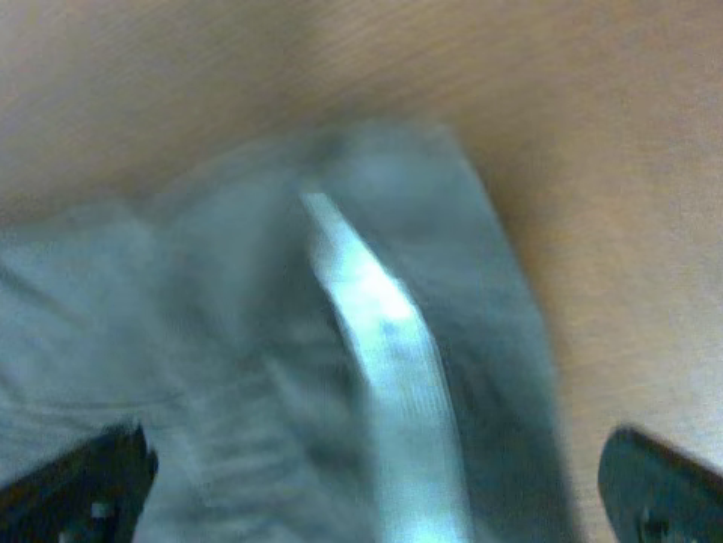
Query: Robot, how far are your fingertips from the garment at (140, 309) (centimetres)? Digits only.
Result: 12.4
